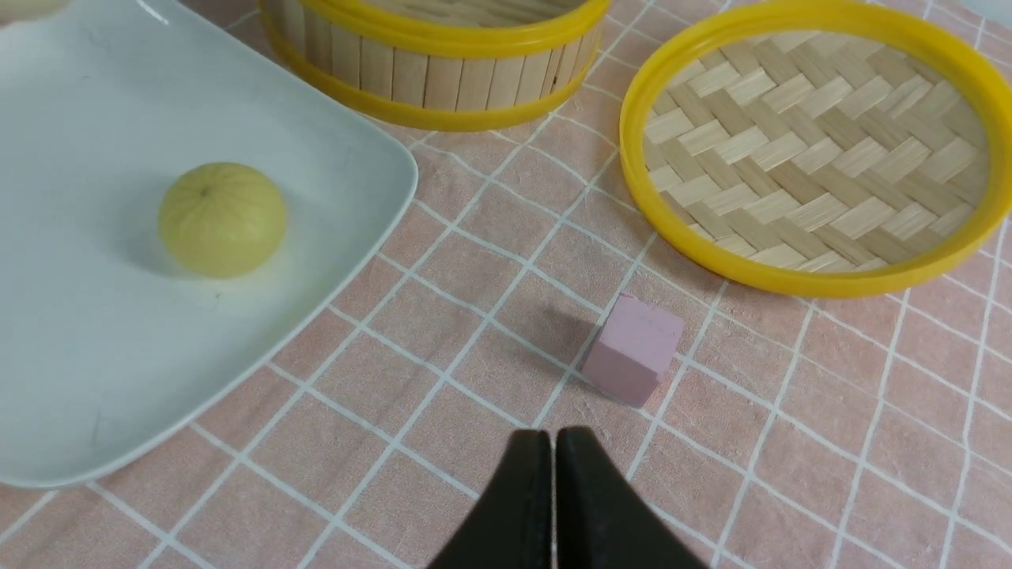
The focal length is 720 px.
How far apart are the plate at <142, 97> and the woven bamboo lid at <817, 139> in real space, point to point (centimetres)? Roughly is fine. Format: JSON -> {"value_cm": 40}
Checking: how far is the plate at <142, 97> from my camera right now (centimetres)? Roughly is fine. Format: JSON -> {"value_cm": 40}
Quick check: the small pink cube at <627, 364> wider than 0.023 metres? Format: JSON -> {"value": true}
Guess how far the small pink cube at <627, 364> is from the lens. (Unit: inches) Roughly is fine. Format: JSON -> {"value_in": 13}
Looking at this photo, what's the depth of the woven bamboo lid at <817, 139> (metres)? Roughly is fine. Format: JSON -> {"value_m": 0.45}
